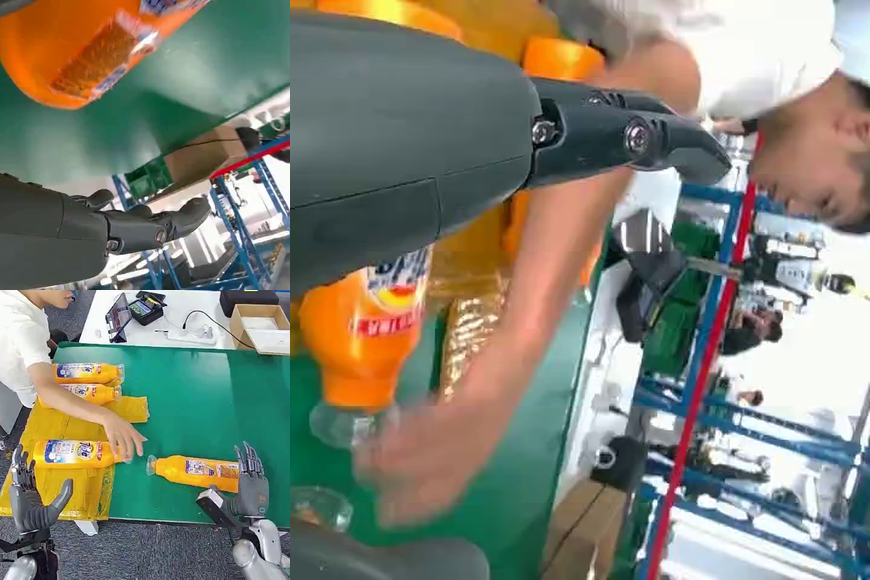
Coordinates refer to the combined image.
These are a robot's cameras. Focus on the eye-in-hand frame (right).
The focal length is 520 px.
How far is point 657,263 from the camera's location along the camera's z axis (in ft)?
3.281

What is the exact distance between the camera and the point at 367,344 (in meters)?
0.325

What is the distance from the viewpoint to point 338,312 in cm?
31.5

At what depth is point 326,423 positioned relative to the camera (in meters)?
0.353

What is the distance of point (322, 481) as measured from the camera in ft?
1.358

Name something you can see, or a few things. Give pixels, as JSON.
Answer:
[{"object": "bottle", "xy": [367, 327]}]

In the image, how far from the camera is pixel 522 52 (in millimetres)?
499
